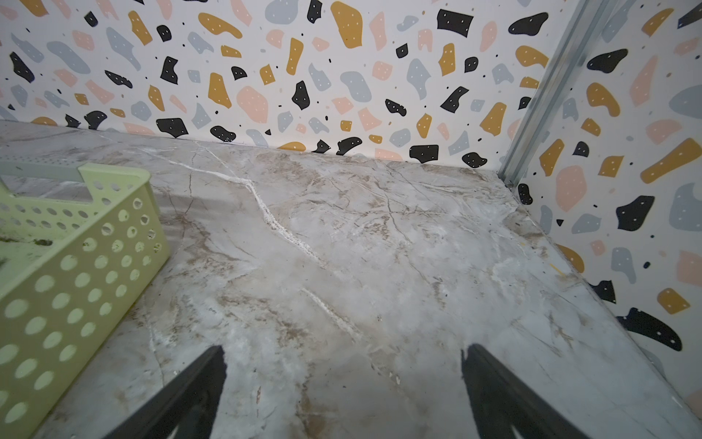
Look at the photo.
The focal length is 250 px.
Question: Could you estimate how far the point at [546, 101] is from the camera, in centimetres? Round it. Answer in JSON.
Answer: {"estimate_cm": 39}

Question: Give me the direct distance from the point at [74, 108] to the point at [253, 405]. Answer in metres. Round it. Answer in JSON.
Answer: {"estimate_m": 0.63}

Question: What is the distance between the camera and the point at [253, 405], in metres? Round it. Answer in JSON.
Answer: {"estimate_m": 0.16}

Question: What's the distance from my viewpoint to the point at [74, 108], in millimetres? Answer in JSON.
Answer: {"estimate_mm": 472}

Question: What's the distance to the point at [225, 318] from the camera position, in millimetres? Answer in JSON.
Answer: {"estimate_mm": 204}

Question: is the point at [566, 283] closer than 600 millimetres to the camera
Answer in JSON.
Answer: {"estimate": true}

